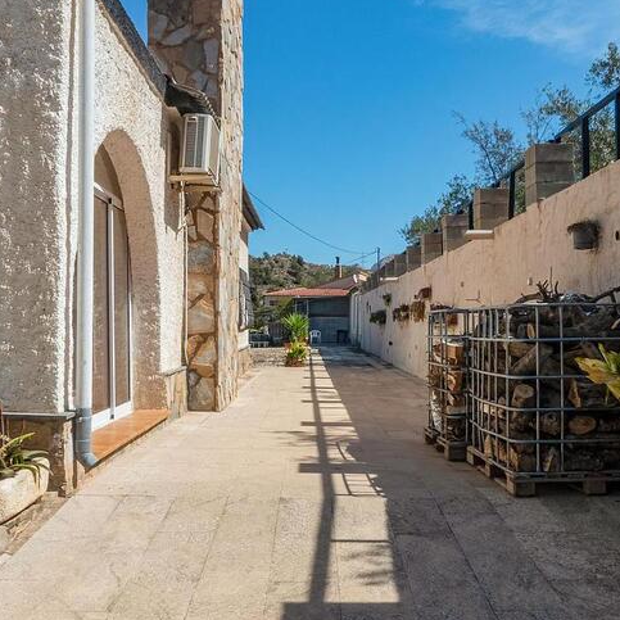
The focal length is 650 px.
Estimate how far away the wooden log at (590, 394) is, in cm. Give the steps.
Edge pixels: (565, 398), (610, 398)
Real size ≈ 31.2 cm
Size in pixels = 610 − 565 = 45 px
Depth = focal length × real size / size in pixels = 650 × 31.2 / 45 = 450.7 cm
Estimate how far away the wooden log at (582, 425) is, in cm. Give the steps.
Edge pixels: (567, 425), (597, 425)
Real size ≈ 20.9 cm
Size in pixels = 597 − 567 = 30 px
Depth = focal length × real size / size in pixels = 650 × 20.9 / 30 = 452.8 cm
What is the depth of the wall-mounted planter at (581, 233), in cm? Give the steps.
Edge pixels: (567, 231), (600, 231)
Real size ≈ 31.2 cm
Size in pixels = 600 − 567 = 33 px
Depth = focal length × real size / size in pixels = 650 × 31.2 / 33 = 614.5 cm
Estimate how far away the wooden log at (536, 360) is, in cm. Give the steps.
Edge pixels: (510, 368), (557, 366)
Real size ≈ 33.3 cm
Size in pixels = √((557 − 510)² + (368 − 366)²) = 47 px
Depth = focal length × real size / size in pixels = 650 × 33.3 / 47 = 460.5 cm
